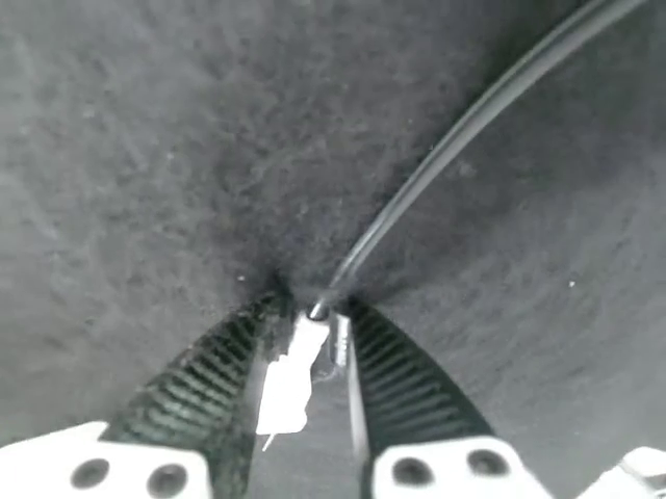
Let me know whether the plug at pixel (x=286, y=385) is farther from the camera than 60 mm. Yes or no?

Yes.

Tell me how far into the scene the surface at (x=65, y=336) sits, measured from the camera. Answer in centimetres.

About 11.0 cm.

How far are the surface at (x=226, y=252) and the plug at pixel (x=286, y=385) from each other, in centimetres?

I'd say 4.8 cm.

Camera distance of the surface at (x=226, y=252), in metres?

Roughly 0.099 m from the viewpoint.

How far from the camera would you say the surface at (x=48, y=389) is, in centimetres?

12.2 cm, roughly.

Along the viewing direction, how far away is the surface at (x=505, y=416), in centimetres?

Roughly 15.9 cm.

